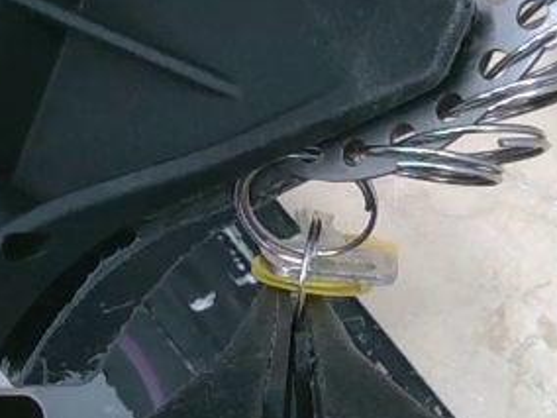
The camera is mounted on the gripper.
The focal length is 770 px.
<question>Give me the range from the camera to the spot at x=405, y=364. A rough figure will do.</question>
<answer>16 inches</answer>
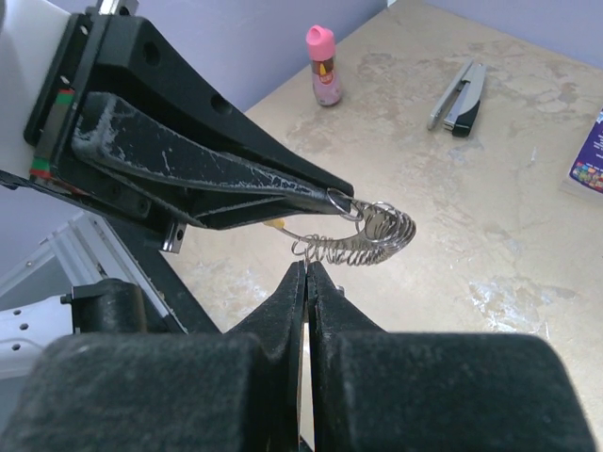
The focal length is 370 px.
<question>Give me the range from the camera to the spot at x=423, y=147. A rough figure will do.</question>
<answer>22 inches</answer>
